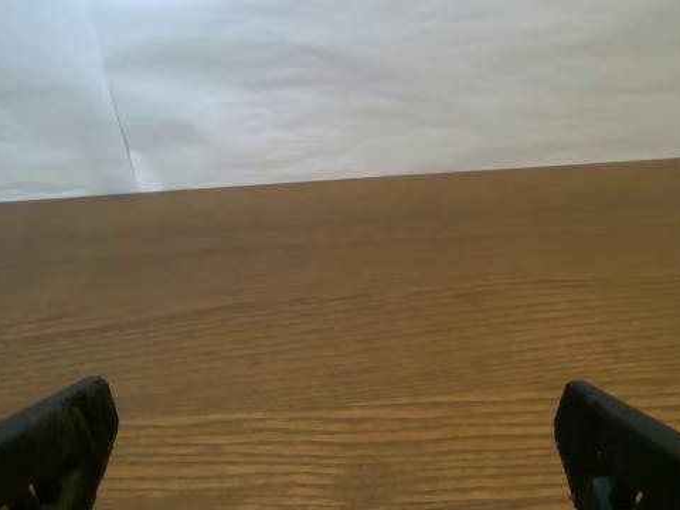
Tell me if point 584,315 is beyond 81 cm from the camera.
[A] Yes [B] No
[B] No
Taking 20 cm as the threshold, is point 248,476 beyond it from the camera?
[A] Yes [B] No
[A] Yes
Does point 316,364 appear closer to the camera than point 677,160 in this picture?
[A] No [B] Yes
[B] Yes
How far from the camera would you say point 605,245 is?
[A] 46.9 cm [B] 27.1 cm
[A] 46.9 cm
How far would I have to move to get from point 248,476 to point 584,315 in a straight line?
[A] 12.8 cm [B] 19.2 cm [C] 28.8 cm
[C] 28.8 cm
